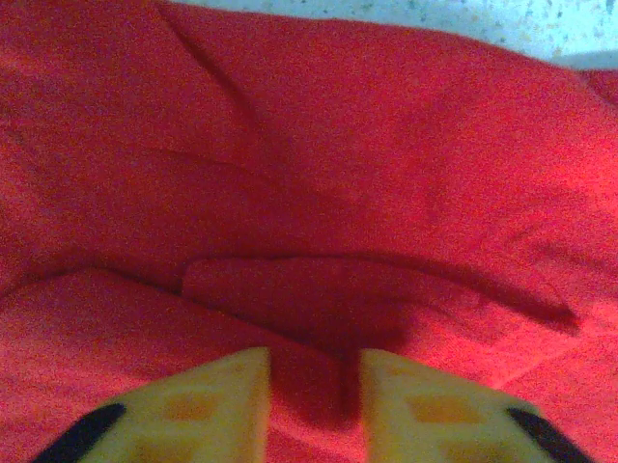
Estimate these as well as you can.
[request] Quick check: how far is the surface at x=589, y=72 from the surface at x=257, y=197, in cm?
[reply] approx. 10.1 cm
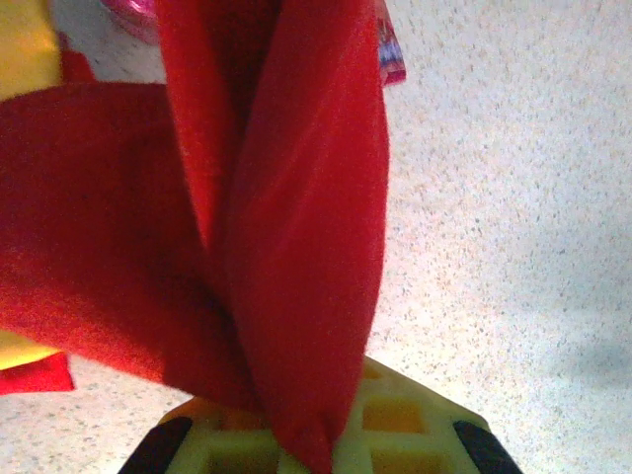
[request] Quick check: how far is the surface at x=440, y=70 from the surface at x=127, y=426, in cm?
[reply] approx. 39.1 cm
